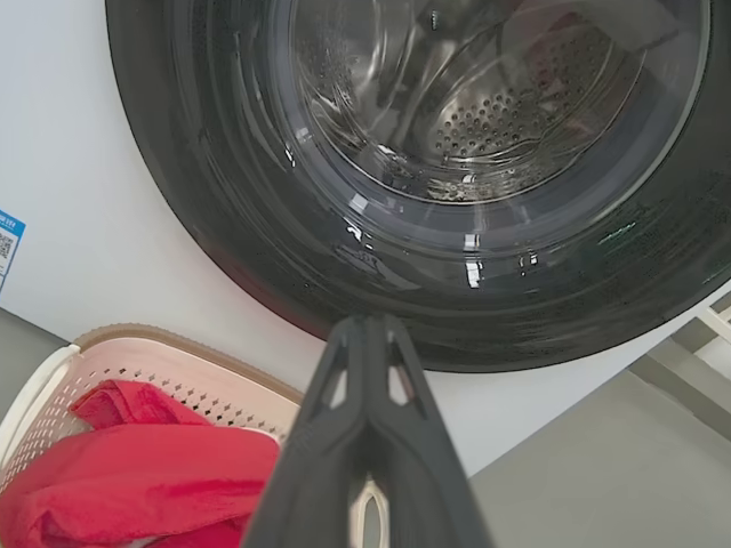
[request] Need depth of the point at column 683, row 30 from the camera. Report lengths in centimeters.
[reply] The depth is 32.2 cm.
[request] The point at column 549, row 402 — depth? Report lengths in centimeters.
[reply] 51.8 cm or so.
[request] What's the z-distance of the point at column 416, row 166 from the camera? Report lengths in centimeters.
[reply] 41.0 cm, roughly.
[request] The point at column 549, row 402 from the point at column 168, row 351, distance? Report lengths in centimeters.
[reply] Roughly 33.6 cm.
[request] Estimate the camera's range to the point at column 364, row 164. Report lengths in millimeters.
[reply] Roughly 409 mm from the viewpoint.
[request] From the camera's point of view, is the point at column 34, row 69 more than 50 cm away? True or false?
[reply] False
